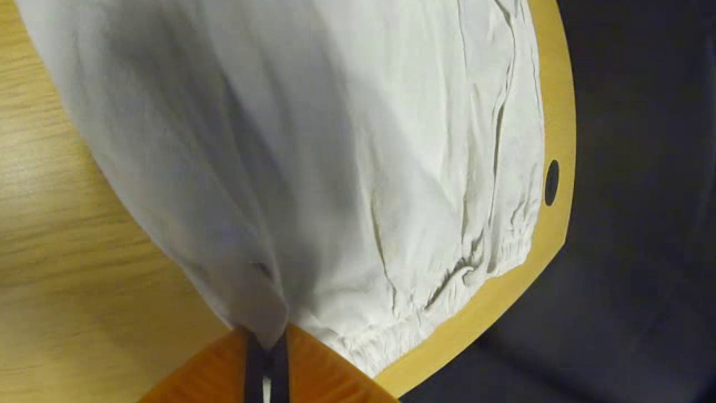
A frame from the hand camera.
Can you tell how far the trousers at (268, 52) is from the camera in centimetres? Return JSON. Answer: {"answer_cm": 11.3}
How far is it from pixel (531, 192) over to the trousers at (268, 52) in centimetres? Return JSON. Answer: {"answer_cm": 26.5}
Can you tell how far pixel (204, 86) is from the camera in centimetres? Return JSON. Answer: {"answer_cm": 10.1}
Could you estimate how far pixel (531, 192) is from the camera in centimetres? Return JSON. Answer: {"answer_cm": 29.2}
